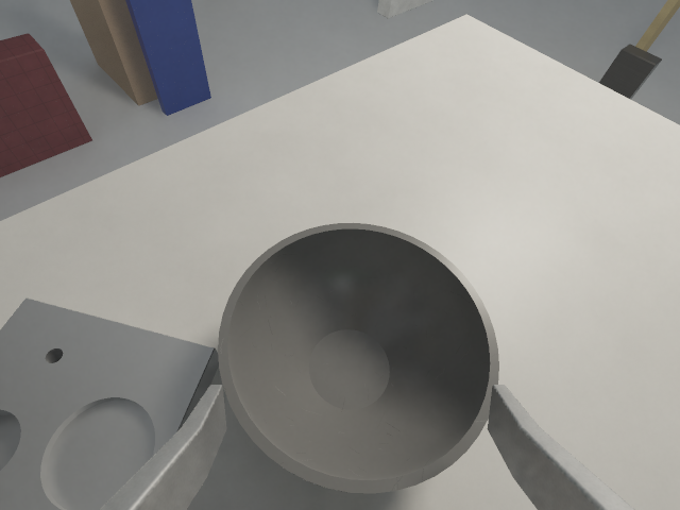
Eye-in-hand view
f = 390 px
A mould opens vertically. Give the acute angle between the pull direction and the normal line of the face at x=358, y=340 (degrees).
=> 0°
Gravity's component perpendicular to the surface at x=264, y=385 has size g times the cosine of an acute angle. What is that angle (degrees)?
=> 48°
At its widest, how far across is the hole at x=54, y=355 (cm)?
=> 0.8 cm
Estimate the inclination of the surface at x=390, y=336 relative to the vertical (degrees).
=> 56°
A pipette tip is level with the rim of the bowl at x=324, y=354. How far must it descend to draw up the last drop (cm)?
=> 5.3 cm
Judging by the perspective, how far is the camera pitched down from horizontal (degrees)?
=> 55°
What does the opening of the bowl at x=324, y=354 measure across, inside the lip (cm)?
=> 12.6 cm
